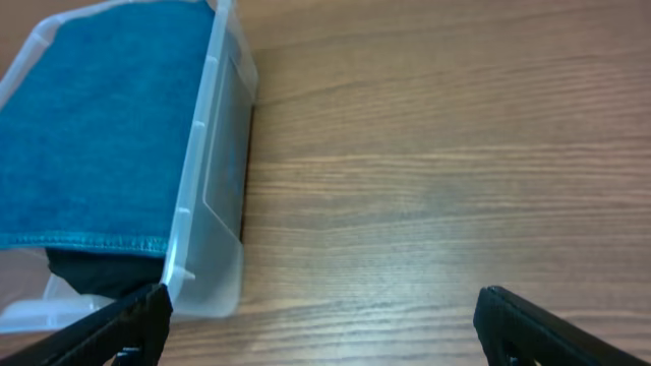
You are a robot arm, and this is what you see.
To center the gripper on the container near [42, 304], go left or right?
Going by the photo, left.
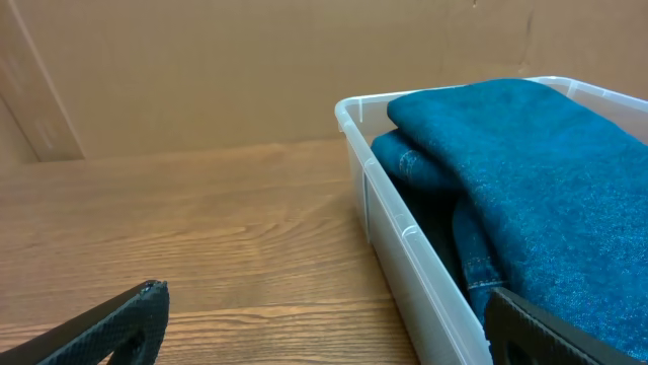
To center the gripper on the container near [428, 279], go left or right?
Going by the photo, right.
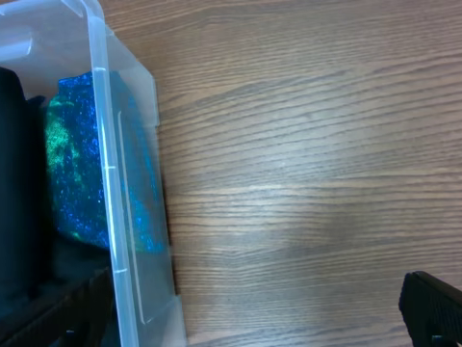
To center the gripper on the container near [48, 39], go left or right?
Going by the photo, left.
